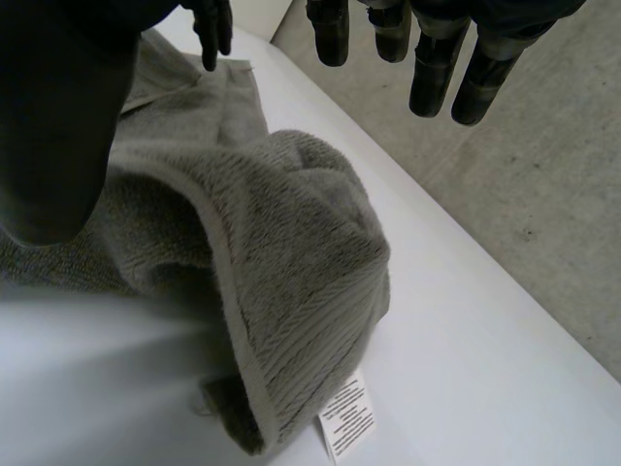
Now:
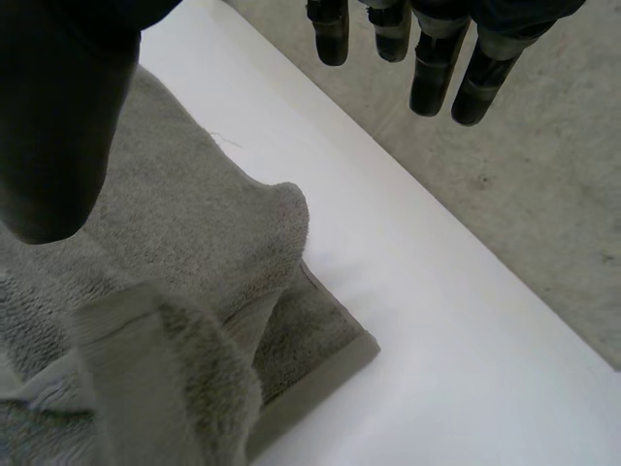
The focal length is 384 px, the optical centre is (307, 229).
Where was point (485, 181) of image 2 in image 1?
[530, 234]
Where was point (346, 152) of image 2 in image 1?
[407, 201]
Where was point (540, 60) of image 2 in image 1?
[587, 131]
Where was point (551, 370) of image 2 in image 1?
[607, 417]
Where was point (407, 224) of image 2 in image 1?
[467, 272]
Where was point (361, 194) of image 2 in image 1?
[428, 243]
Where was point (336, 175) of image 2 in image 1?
[405, 224]
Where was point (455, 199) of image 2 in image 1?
[500, 248]
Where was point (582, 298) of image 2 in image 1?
out of view
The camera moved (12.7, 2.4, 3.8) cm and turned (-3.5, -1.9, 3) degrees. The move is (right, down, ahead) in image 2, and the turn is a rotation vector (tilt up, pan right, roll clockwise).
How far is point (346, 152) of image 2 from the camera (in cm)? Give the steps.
Match in image 1: (407, 201)
Lens distortion: small
Without the rotation = (407, 201) rotated by (3.5, 1.9, -3) degrees = (419, 171)
Parallax in x = 419 − 346 = 73 px
Pixels from centre = 419 − 307 = 112 px
Depth = (focal length × move right − pixels from centre × move ahead) / parallax = (384 × 12.7 − 112 × 3.8) / 73 = (4876.8 − 425.6) / 73 = 4451.2 / 73 = 61.0 cm
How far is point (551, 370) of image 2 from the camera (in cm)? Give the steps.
Match in image 1: (607, 417)
Lens distortion: small
Without the rotation = (607, 417) rotated by (3.5, 1.9, -3) degrees = (629, 377)
Parallax in x = 629 − 551 = 78 px
Pixels from centre = 629 − 307 = 322 px
Depth = (focal length × move right − pixels from centre × move ahead) / parallax = (384 × 12.7 − 322 × 3.8) / 78 = (4876.8 − 1223.6) / 78 = 3653.2 / 78 = 46.8 cm
